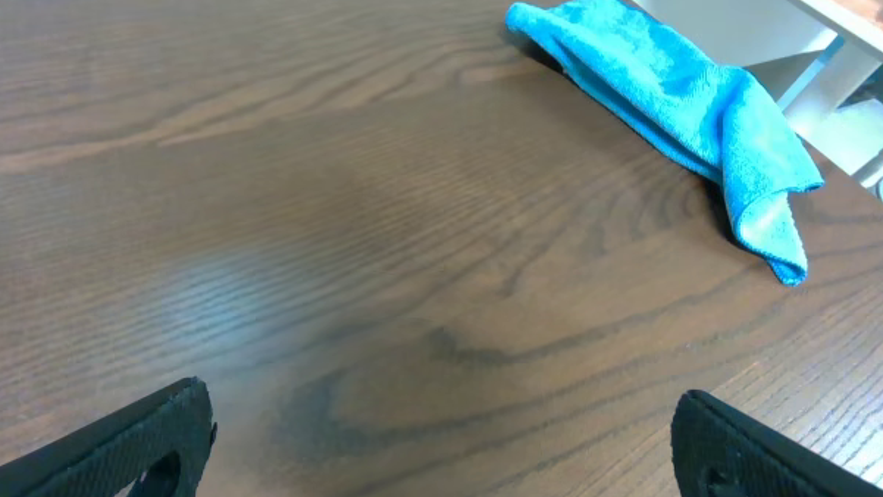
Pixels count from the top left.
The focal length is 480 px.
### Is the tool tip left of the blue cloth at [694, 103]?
Yes.

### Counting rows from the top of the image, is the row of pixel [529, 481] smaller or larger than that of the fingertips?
Larger.

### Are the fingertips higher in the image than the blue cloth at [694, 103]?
No.

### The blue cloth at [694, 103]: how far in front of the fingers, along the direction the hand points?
31.2 centimetres.

